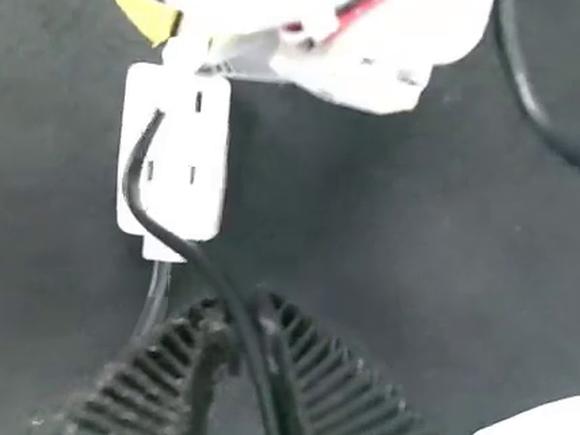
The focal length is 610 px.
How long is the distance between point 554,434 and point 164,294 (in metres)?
0.14

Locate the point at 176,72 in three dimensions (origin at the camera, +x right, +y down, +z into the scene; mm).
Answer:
(-34, -43, 183)

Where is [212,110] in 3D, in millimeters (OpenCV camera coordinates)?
(-24, -32, 187)

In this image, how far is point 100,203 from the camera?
195 mm

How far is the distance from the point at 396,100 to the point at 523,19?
11.9 centimetres

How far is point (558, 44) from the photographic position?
0.23m

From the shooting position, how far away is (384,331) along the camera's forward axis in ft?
0.70

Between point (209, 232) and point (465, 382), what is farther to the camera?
point (465, 382)

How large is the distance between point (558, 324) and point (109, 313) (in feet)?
0.53

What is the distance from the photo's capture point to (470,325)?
0.728 ft

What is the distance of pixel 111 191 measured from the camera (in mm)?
195

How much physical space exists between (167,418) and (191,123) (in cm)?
11.0

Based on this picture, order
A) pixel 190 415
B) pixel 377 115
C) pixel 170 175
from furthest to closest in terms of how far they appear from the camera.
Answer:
pixel 377 115, pixel 170 175, pixel 190 415

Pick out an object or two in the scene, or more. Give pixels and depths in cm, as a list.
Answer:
- socket (180, 151): 18.6 cm

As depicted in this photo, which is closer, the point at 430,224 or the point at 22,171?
the point at 22,171

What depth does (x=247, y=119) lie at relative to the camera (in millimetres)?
204

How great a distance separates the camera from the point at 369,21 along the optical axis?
117 millimetres

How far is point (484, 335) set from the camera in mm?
223
